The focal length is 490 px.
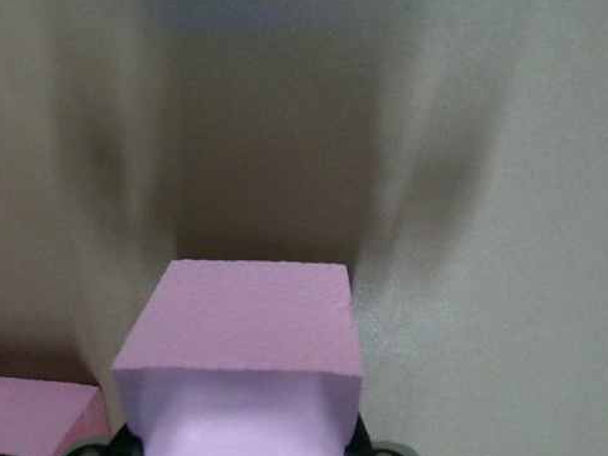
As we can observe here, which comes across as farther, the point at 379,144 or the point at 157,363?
the point at 379,144

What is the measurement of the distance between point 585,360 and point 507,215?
0.213 feet

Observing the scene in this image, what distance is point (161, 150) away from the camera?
17.0 centimetres

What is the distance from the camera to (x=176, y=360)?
11.1 cm

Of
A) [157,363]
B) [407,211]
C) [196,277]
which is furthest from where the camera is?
[407,211]

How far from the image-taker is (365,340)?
0.612 feet

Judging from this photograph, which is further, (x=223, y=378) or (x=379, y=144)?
(x=379, y=144)

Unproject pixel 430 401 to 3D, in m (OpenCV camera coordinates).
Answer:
(0.050, 0.069, 0.193)

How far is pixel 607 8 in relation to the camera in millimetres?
142

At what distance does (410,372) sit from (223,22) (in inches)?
5.58

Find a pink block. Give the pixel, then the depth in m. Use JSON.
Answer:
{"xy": [239, 404], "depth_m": 0.113}

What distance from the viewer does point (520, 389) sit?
7.35 inches

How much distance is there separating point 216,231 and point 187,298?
47mm

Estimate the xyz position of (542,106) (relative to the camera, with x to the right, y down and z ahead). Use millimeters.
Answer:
(72, -37, 152)

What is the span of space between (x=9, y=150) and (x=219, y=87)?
0.084 meters

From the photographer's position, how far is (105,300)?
0.193 meters

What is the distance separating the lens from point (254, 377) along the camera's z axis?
11.0 cm

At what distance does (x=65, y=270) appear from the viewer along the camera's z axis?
7.52 inches
